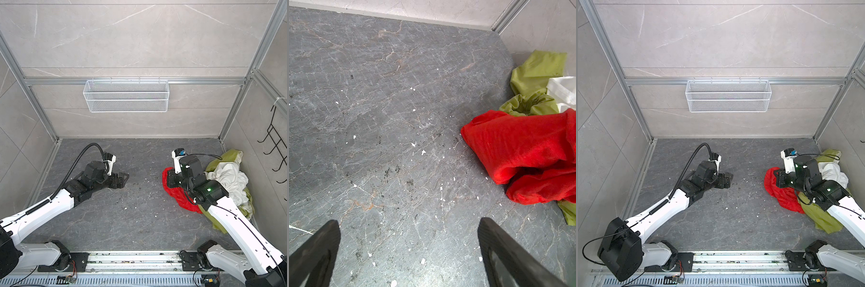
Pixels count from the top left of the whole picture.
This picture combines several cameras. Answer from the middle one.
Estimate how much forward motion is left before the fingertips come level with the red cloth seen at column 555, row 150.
14.2 centimeters.
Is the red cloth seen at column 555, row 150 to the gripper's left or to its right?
Right.
